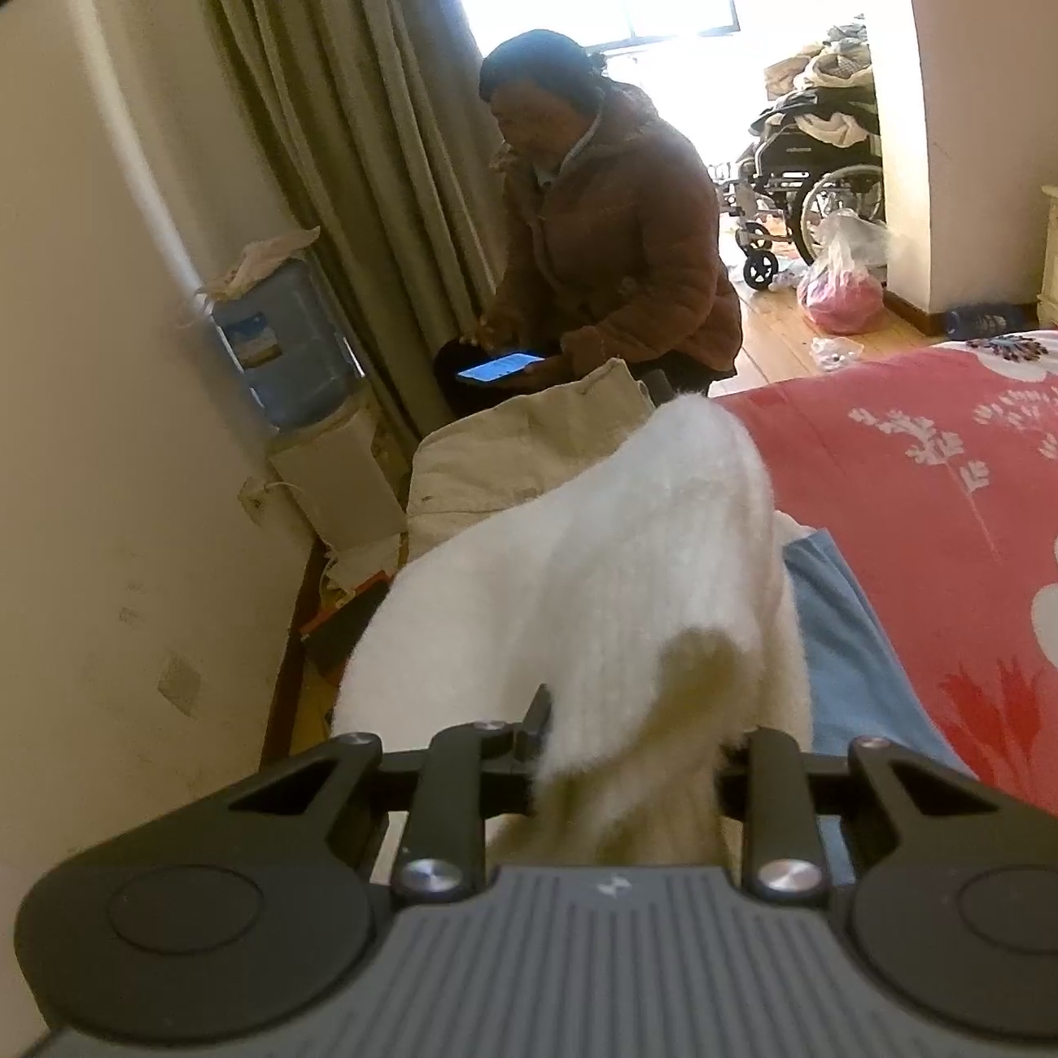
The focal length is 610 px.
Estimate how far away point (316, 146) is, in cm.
102.7
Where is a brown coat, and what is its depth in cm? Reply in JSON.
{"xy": [614, 243], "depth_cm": 87.3}
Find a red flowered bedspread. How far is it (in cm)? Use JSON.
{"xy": [1013, 487], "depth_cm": 52.9}
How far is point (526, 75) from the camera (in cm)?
68.0
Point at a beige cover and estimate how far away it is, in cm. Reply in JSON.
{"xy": [509, 455], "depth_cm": 50.7}
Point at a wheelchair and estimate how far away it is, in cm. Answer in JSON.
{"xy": [817, 163], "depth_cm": 157.6}
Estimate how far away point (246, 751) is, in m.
0.971
